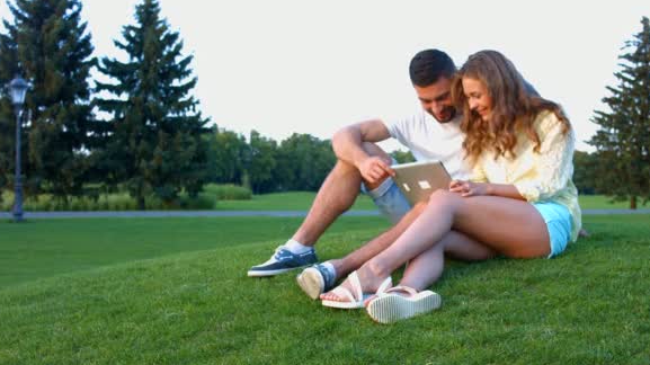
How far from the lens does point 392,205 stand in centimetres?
460

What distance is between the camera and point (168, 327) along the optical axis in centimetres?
374

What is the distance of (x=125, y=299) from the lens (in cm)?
457

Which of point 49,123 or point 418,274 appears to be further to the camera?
point 49,123

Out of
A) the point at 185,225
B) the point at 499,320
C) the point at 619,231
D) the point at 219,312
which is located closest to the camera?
the point at 499,320

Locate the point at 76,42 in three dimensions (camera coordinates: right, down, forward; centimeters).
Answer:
(-1029, -580, 2873)

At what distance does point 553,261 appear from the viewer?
4.08 meters

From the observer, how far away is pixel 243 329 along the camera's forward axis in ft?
11.7

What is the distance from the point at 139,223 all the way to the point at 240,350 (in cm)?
1440

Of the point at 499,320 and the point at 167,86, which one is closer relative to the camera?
the point at 499,320

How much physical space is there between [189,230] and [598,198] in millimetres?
36094

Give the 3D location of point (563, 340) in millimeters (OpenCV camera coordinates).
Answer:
(988, 655, 2881)

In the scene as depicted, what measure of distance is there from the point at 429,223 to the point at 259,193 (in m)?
68.9

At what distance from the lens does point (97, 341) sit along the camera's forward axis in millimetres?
3746

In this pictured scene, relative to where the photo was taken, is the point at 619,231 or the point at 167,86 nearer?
the point at 619,231

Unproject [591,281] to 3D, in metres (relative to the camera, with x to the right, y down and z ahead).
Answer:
(1.42, 0.52, 3.70)

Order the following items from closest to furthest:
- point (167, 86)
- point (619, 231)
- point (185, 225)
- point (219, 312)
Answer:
point (219, 312) → point (619, 231) → point (185, 225) → point (167, 86)

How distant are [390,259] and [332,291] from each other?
34cm

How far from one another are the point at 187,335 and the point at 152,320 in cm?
44

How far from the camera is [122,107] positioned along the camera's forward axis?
2968cm

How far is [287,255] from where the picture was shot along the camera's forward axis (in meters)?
4.43

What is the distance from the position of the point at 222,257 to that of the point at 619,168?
1344 inches

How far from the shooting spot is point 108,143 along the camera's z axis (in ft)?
97.8
